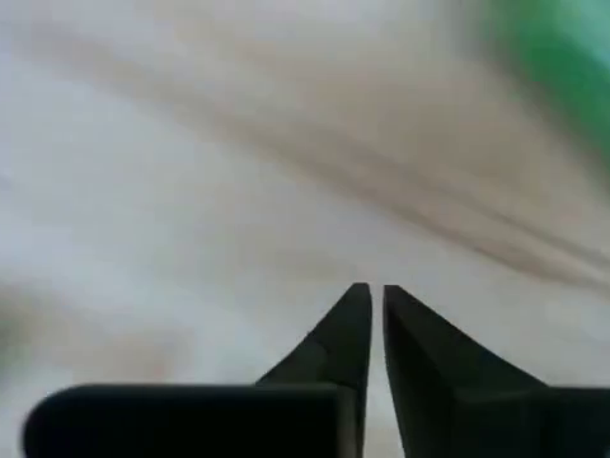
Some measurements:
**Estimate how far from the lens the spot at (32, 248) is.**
Roughly 6.1 in from the viewpoint.

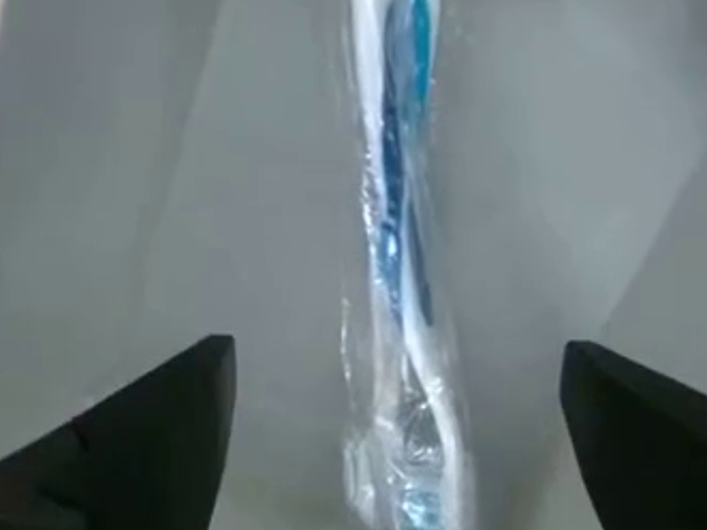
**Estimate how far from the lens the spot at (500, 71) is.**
Roughly 6.7 in from the viewpoint.

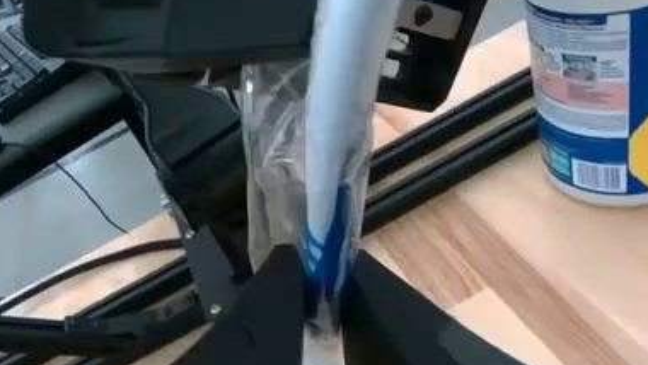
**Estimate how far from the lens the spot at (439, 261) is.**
Roughly 17.4 in from the viewpoint.

